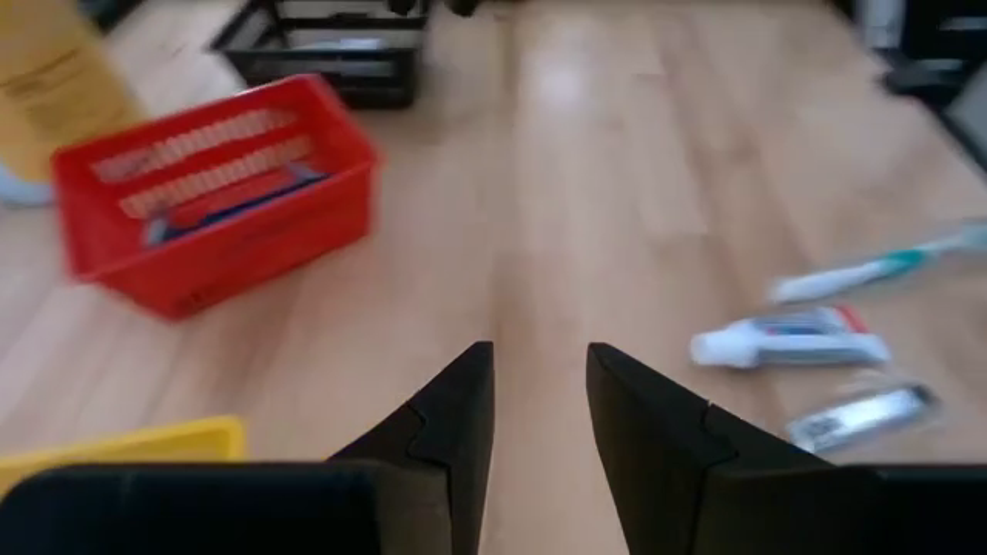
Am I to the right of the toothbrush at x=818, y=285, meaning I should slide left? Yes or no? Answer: no
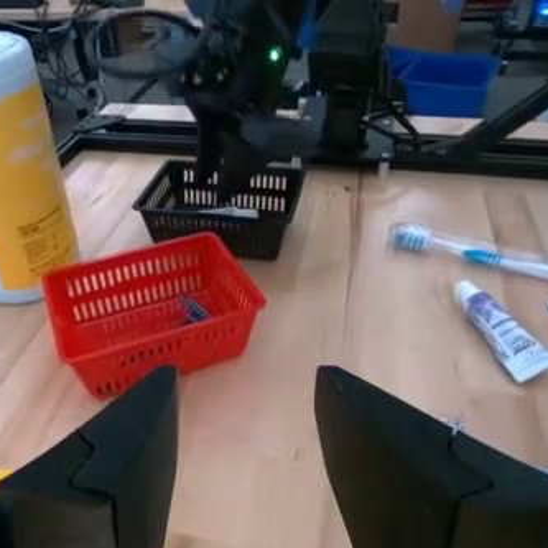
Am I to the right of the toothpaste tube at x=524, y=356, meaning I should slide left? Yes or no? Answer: no
